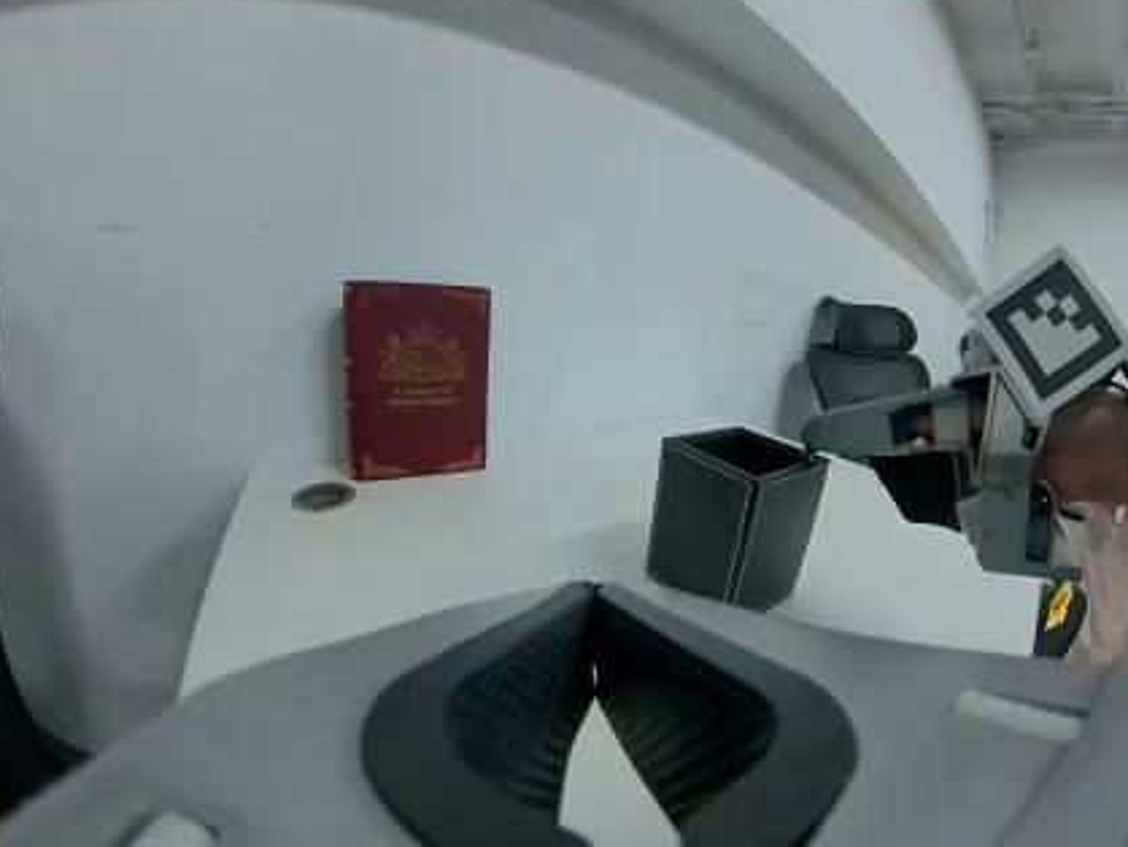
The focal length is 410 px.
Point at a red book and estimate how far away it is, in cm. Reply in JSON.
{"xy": [416, 343], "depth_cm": 42.5}
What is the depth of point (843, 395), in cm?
94.7
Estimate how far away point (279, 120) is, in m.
0.337
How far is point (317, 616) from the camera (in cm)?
22.2
